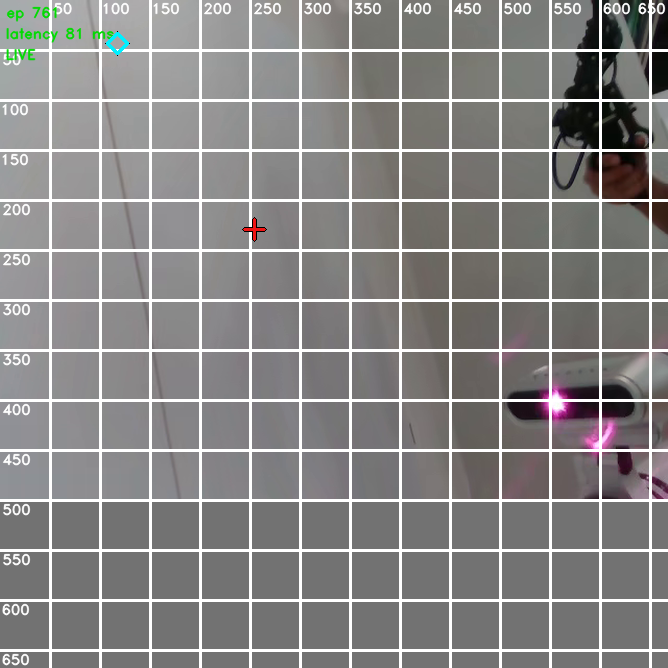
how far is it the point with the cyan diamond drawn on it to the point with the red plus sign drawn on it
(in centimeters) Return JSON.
{"estimate_cm": 28.2}
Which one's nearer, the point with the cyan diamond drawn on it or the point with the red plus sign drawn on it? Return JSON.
{"estimate": "point with the cyan diamond drawn on it"}
